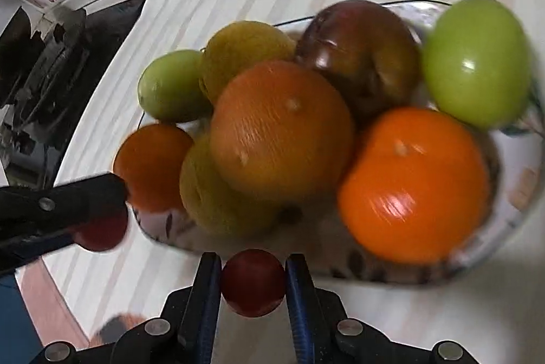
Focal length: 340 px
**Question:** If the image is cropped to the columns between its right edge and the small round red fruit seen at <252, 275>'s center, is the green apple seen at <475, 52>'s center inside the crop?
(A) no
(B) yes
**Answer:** (B)

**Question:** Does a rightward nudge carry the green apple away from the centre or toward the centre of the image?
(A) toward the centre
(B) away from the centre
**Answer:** (B)

